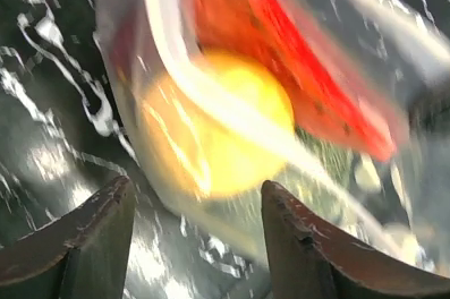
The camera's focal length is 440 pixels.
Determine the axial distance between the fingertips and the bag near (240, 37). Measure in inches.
3.2 inches
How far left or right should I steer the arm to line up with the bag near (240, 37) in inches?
Right: 0.7 inches
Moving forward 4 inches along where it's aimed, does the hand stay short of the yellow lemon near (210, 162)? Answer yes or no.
No
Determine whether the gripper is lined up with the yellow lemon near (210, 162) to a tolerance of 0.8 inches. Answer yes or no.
No
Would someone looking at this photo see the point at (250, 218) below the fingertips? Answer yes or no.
Yes
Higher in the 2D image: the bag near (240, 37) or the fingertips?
The bag near (240, 37)
